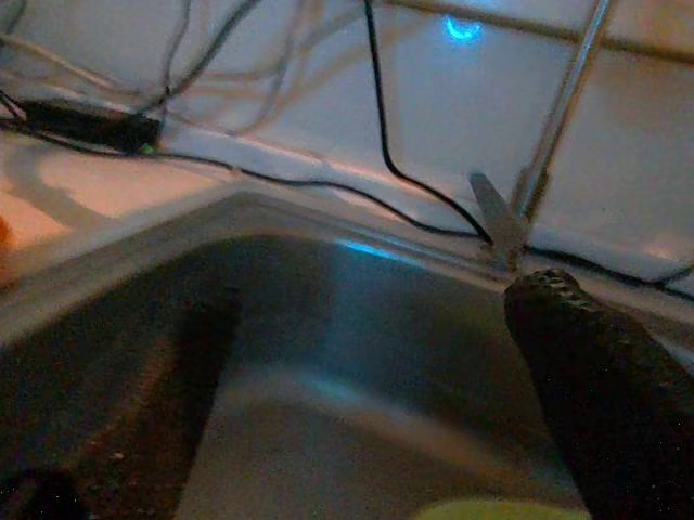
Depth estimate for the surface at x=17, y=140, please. 43.8 cm
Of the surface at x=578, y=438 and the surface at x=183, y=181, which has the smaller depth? the surface at x=578, y=438
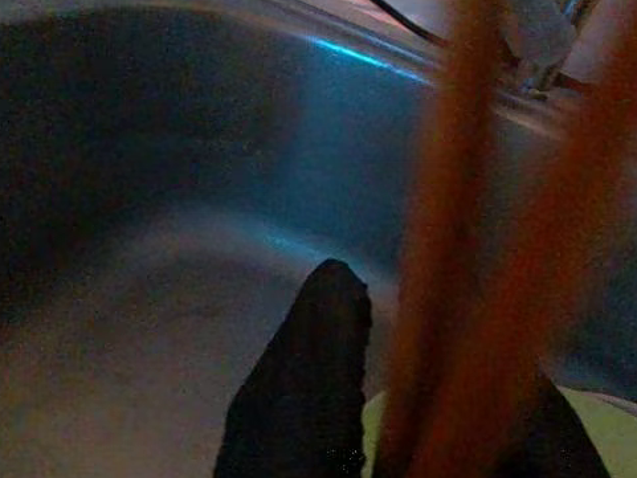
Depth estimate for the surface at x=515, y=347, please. 6.8 cm
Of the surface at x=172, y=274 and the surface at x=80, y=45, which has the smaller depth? the surface at x=80, y=45
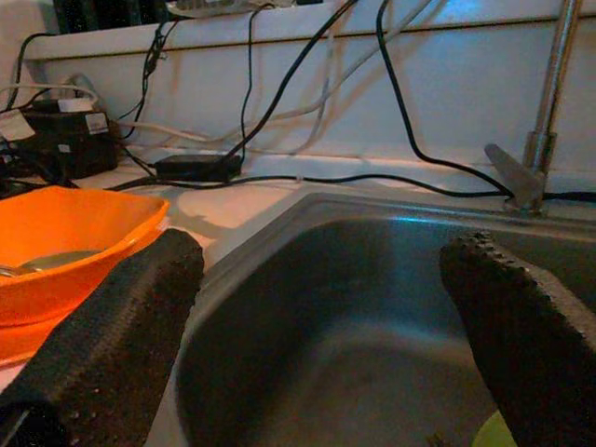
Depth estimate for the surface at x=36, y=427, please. 5.1 cm
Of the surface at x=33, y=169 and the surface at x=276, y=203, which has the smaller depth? the surface at x=276, y=203
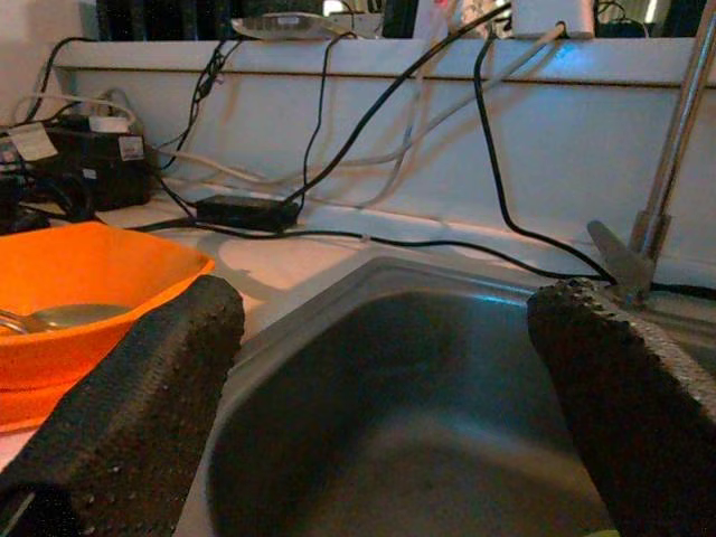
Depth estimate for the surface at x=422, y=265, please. 49.7 cm
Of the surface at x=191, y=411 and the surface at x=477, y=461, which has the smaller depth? the surface at x=191, y=411
